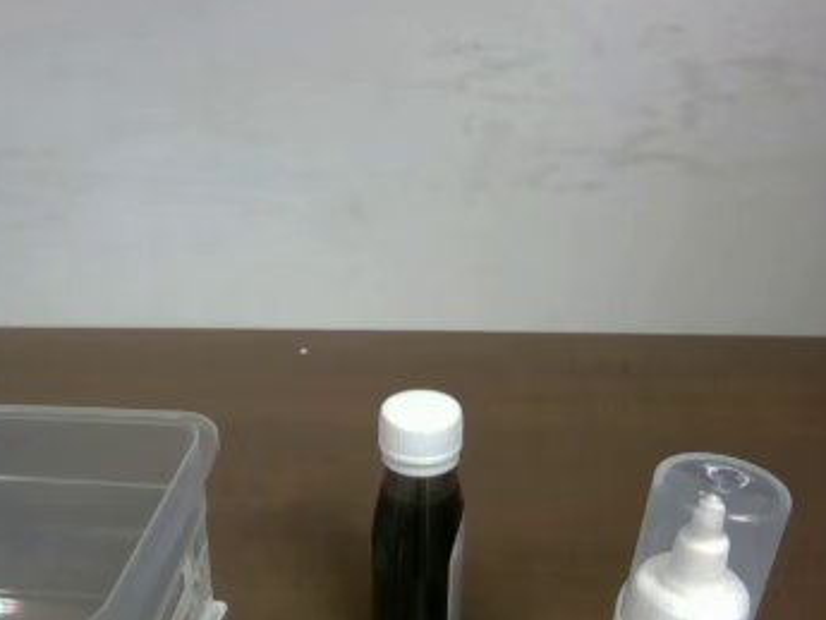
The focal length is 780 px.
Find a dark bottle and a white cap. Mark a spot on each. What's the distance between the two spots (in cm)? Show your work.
Dark bottle: pixel (417, 515), depth ≈ 28.4 cm
White cap: pixel (417, 412), depth ≈ 27.7 cm
Offset across the image ≈ 3.7 cm
Depth offset = 28.4 - 27.7 = 0.7 cm
Total distance = √(offset across the image² + depth offset²) = √(3.7² + 0.7²) = 3.8 cm
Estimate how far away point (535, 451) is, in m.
0.46
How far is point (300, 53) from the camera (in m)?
0.55
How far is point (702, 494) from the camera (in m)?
0.18
